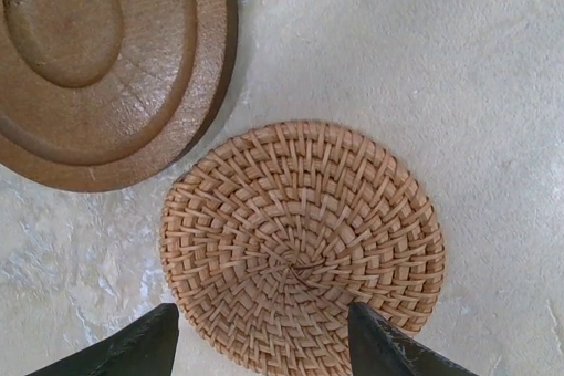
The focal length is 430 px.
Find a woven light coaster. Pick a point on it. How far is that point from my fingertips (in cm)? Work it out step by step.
Where the fingertips would meet: at (262, 312), depth ≈ 14.8 cm
Woven light coaster: at (303, 248), depth ≈ 14.5 cm
Forward = object depth - fingertip depth = 14.5 - 14.8 = -0.3 cm
Right of the fingertips ≈ 1.4 cm
Down from the fingertips ≈ -2.2 cm
Total distance = √(forward² + right² + down²) = √((-0.3)² + 1.4² + (-2.2)²) = 2.6 cm
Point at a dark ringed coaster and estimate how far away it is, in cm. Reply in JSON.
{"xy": [82, 60], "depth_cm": 13.6}
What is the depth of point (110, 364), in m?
0.090
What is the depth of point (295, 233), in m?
0.144
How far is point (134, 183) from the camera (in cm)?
14.4
